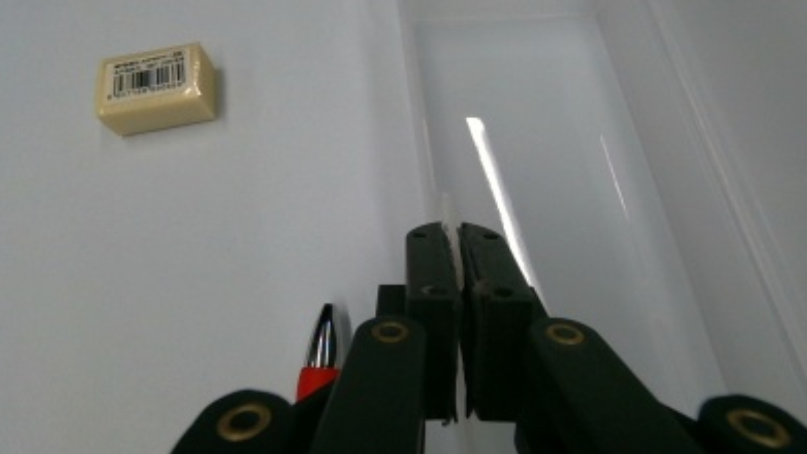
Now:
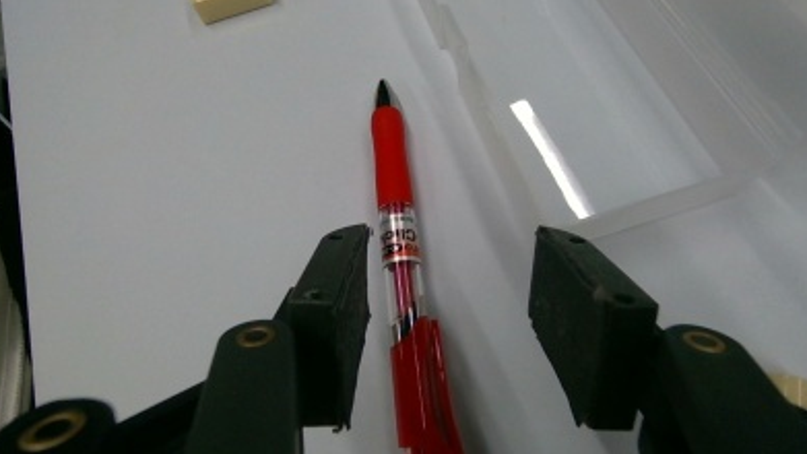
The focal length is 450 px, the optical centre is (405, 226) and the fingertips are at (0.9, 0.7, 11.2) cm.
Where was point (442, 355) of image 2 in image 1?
out of view
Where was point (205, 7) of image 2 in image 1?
[114, 120]
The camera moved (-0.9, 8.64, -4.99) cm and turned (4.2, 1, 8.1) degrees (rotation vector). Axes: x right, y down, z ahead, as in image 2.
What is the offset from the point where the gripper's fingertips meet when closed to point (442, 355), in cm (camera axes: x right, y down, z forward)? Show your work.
Same point in image 1: out of view, so can't triangulate
Depth ≈ 12.6 cm
Right of the camera = (x - centre x) · depth / focal length = (442 - 405) · 12.6 / 450 = 1.0 cm
Down from the camera = (y - centre y) · depth / focal length = (355 - 226) · 12.6 / 450 = 3.6 cm
From the fingertips = (right, down, depth) - fingertips = (1.0, 3.6, 12.6) - (0.9, 0.7, 11.2) = (0.1, 2.9, 1.4) cm
Between the fingers? no
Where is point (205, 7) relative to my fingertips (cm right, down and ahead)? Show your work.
Same point in image 1: (114, 120)
Lens distortion: small
With the camera's turn undone = (114, 120) rotated by (-4.2, -1, -8.1) degrees = (96, 196)
Disparity in y = 196 - 7 = 189 px
Pixels from centre = 196 - 226 = -30 px
Depth = (focal length · move down - pixels from centre · move ahead) / disparity = (450 · 8.64 - (-30) · (-4.99)) / 189 = (3888 - 149.7) / 189 = 3738.3 / 189 = 19.8 cm
Right of the camera ≈ -8.9 cm
Down from the camera ≈ -9.8 cm
From the fingertips = (right, down, depth) - fingertips = (-8.9, -9.8, 19.8) - (0.9, 0.7, 11.2) = (-9.8, -10.5, 8.6) cm
Between the fingers? no
